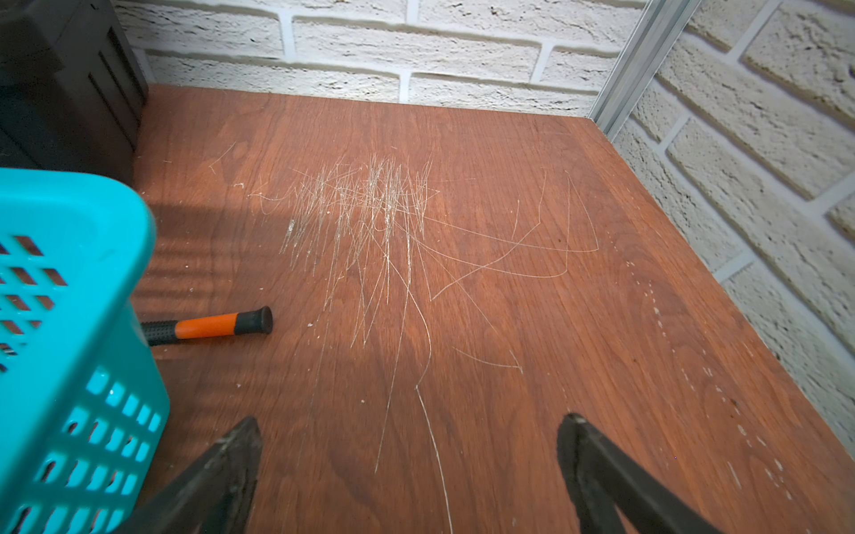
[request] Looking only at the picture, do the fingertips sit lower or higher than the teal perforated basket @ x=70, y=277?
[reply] lower
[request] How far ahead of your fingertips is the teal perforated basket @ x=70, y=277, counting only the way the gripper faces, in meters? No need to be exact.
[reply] 0.02
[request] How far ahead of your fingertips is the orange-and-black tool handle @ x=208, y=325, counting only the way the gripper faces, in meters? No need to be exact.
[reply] 0.07
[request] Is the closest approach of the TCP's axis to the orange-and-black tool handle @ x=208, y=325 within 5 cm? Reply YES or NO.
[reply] NO
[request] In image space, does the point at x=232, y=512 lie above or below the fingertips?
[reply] below
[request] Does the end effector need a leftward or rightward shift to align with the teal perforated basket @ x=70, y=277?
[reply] left
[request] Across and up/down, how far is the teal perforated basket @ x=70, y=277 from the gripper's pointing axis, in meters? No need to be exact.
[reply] 0.11 left / 0.04 up
